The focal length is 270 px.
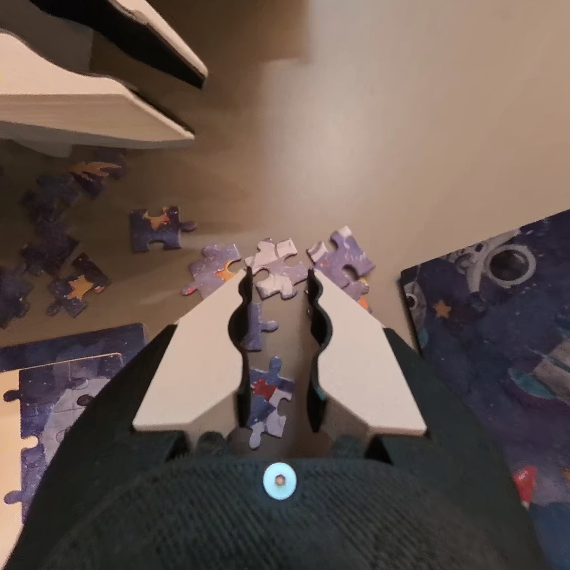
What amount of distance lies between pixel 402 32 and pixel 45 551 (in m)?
0.282

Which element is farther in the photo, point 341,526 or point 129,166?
point 129,166

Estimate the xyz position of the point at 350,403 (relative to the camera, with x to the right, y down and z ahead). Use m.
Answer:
(0.016, 0.030, 0.067)

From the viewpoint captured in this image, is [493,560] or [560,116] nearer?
[493,560]

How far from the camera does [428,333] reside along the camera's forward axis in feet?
0.463

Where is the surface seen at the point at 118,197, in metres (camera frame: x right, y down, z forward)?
(-0.108, -0.056, 0.174)

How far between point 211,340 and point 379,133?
16.7 cm

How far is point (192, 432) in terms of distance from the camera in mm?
61

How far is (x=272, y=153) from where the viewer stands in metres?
0.176

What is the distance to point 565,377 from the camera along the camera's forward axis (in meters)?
0.096

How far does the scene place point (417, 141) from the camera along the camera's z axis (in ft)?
0.568

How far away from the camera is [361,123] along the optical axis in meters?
0.177

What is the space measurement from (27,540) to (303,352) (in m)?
0.123

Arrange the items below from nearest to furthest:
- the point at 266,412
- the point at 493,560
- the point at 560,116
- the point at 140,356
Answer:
the point at 493,560 → the point at 140,356 → the point at 266,412 → the point at 560,116

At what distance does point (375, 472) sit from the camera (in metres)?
0.050

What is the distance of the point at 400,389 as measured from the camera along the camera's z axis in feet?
0.232

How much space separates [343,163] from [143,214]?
0.130 m

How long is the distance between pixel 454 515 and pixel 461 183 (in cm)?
17.6

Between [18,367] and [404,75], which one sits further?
[404,75]

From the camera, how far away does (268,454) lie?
0.470 ft

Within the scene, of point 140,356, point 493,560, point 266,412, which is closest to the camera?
point 493,560

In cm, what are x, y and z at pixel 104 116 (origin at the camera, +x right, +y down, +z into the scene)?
(-5.7, -5.3, 8.6)

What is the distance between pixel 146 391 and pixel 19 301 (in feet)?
0.528
